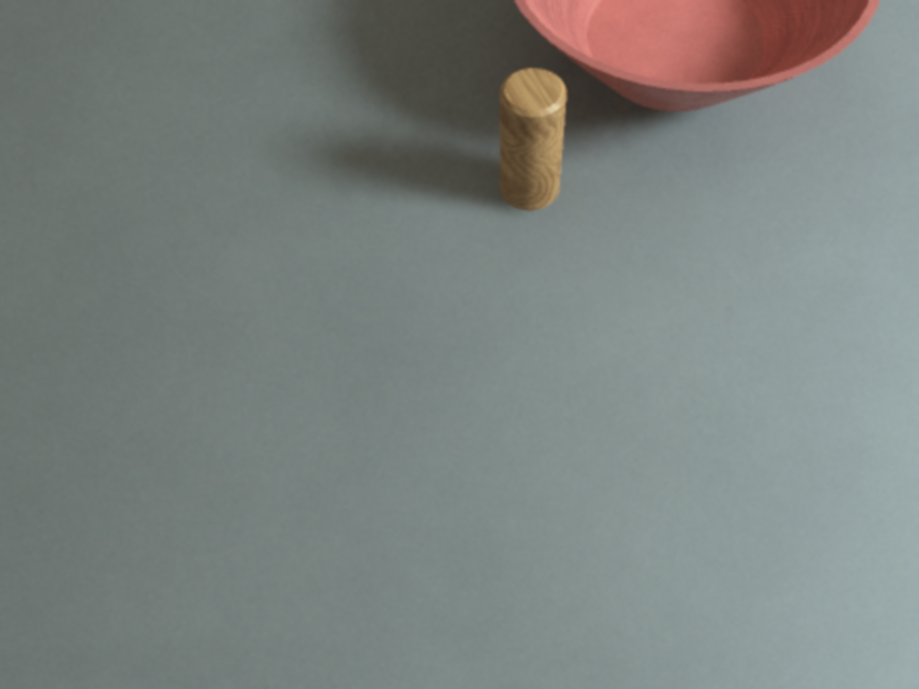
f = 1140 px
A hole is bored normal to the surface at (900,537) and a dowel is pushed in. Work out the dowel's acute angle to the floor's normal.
0°
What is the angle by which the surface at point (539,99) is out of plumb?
89°
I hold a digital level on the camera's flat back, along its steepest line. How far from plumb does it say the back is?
58°
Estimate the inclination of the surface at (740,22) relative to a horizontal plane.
0°
